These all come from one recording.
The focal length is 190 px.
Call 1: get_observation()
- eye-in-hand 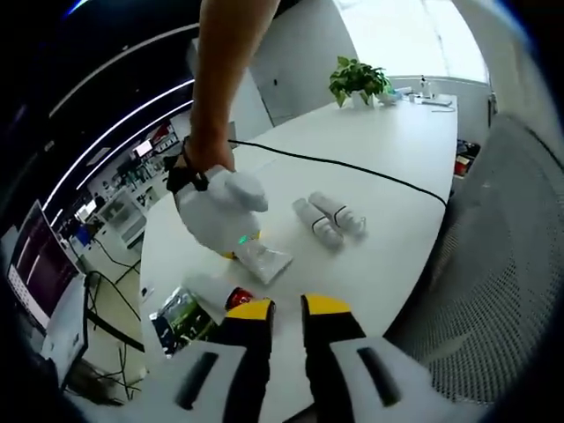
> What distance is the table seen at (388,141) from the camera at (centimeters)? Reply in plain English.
Around 48.7 cm.
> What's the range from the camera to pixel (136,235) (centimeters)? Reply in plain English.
Around 139.2 cm.
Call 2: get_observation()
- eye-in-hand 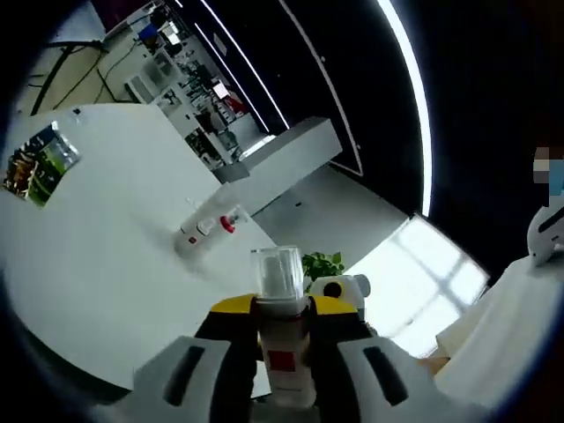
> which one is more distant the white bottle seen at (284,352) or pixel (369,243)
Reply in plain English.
That would be pixel (369,243).
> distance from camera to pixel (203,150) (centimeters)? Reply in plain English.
Depth: 246.3 cm.
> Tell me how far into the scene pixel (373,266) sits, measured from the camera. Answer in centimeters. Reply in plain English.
Pixel (373,266) sits about 237.5 cm away.
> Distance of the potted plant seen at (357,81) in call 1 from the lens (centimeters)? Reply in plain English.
That's 80.6 cm.
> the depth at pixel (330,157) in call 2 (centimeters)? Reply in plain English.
About 325.2 cm from the camera.
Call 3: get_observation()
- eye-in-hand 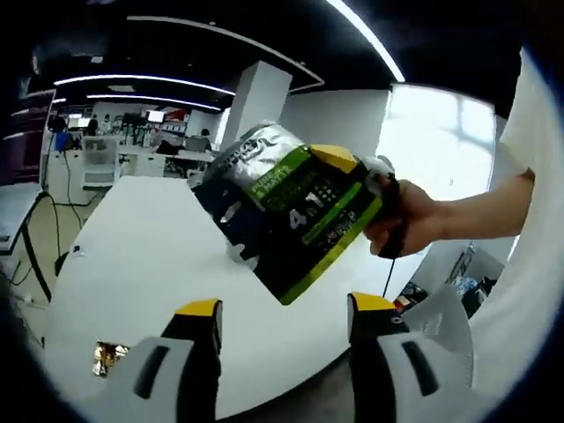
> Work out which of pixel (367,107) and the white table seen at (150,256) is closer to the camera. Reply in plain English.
Should be the white table seen at (150,256).
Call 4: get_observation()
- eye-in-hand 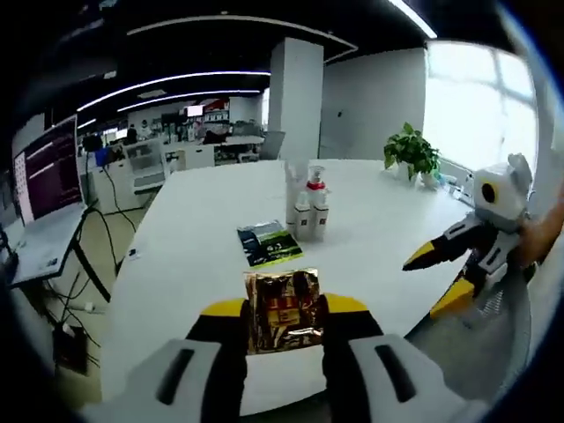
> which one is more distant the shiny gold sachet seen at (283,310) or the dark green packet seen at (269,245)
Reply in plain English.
The dark green packet is further away.
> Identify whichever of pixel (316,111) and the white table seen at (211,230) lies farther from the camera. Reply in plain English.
It's pixel (316,111).
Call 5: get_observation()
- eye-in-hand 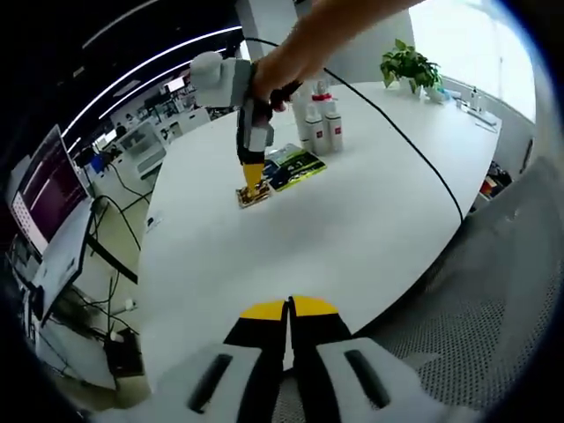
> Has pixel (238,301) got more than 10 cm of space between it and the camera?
Yes
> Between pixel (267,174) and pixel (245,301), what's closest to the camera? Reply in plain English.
Pixel (245,301) is in front.
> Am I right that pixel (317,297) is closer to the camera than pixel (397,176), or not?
Yes
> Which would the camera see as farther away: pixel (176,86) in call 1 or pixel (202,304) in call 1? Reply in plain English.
The farther one is pixel (176,86) in call 1.
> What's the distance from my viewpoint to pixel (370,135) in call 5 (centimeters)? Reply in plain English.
Its depth is about 43.4 cm.
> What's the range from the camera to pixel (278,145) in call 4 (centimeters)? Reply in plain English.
The camera is 213.3 cm from pixel (278,145) in call 4.
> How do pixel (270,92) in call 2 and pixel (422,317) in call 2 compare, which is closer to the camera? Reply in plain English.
That would be pixel (422,317) in call 2.
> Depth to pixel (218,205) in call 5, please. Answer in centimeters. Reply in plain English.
Estimated at 34.6 cm.
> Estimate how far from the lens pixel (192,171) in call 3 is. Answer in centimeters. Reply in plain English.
242.4 cm from the camera.
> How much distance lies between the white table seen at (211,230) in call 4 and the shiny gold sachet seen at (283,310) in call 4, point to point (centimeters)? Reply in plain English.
Somewhere around 40.3 cm.
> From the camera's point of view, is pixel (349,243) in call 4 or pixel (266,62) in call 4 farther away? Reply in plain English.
It's pixel (266,62) in call 4.
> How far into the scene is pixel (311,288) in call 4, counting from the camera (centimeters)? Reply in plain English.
11.5 cm, roughly.
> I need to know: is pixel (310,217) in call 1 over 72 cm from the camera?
No
